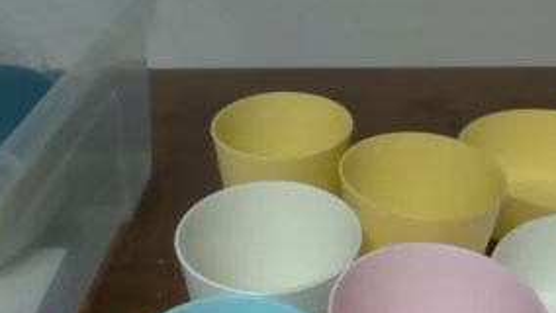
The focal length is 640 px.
**Question:** Tell me if the spot at x=355, y=267 is nearer to the camera than 12 centimetres.
**Answer:** no

**Question:** Please report the distance between the lens and the spot at x=30, y=157. Reply in plain English.
**Answer:** The camera is 23.1 centimetres from the spot at x=30, y=157.

**Question:** Find the distance between the spot at x=470, y=90 and the spot at x=425, y=200. Reply in plain English.
**Answer:** It's about 25.7 centimetres.

**Question:** Measured from the camera, is the spot at x=488, y=134 farther than the spot at x=206, y=110?
**Answer:** no

**Question:** When you look at this photo, can you tell me which of the two, the spot at x=425, y=200 or the spot at x=470, y=90, is positioned farther away from the camera that took it? Reply in plain English.
**Answer:** That would be the spot at x=470, y=90.

**Question:** Depth of the spot at x=94, y=214 from the viewer? Reply in plain English.
**Answer:** 34.5 centimetres or so.

